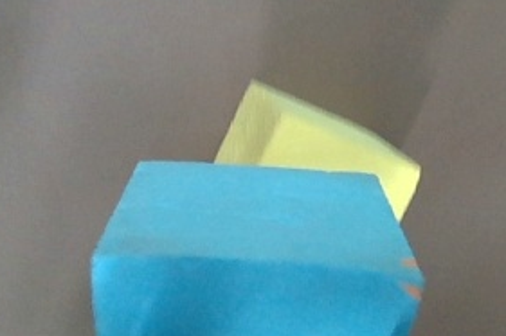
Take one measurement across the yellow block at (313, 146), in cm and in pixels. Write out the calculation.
True size: about 7.9 cm
Endpoints: (232, 120), (416, 181)
Size in the image = sqrt((416 - 232)^2 + (181 - 120)^2) = 194 px
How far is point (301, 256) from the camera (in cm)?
12.5
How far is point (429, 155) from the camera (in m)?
0.331
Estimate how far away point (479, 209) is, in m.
0.345
